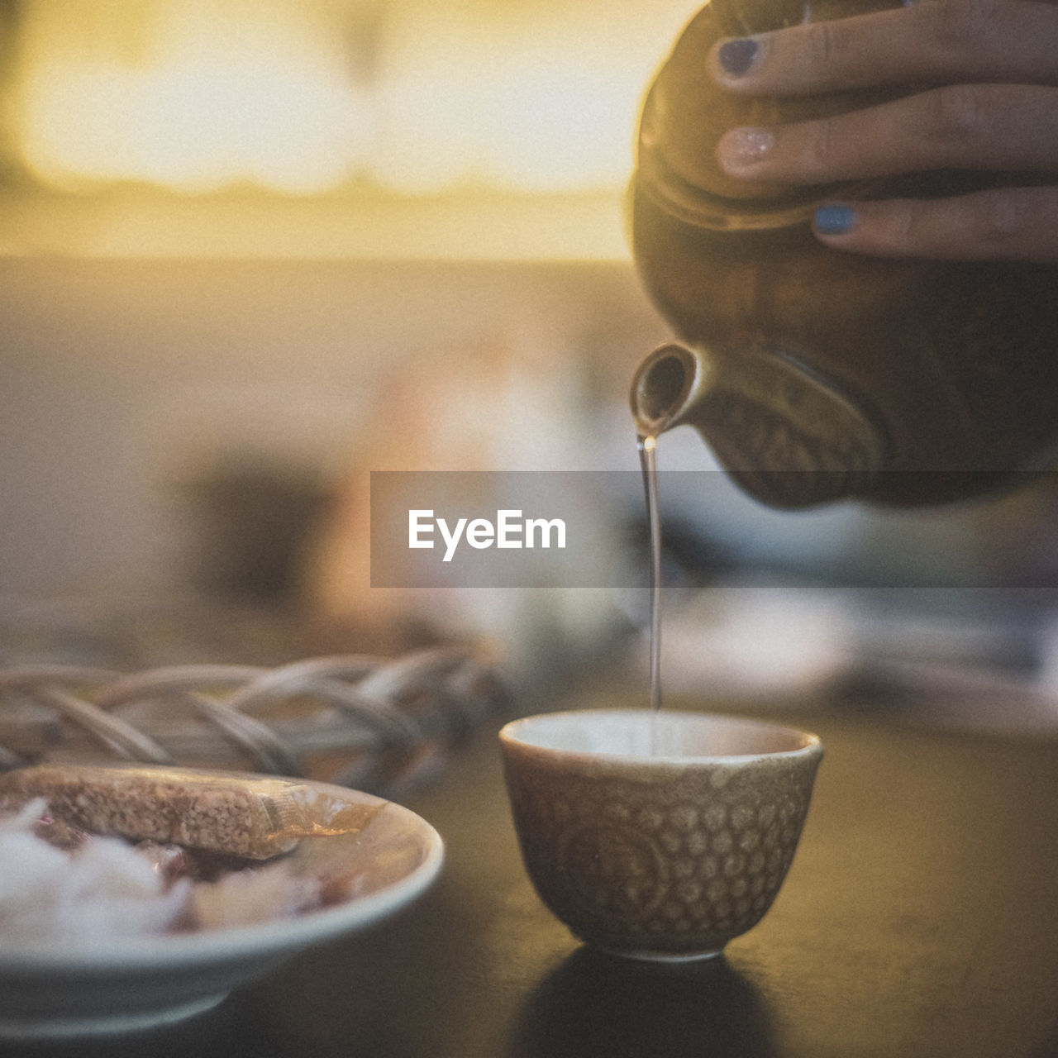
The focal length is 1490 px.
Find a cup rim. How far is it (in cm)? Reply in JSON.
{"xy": [696, 759], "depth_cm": 32.0}
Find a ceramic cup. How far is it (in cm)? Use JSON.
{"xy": [658, 821], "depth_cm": 32.1}
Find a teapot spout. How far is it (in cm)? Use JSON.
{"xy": [667, 388], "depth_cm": 39.3}
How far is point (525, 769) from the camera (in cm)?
33.5
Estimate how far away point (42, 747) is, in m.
0.392
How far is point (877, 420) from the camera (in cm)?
41.8
